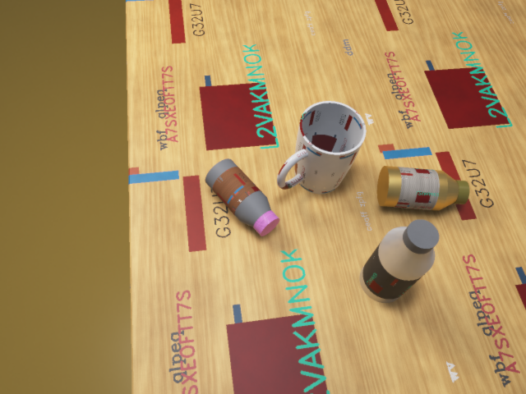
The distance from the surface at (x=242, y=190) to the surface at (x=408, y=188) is 19.9 cm.
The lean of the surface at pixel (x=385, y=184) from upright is 1°.
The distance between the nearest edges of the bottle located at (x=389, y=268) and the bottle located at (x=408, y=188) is 6.3 cm.
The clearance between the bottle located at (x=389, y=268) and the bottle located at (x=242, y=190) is 11.1 cm.
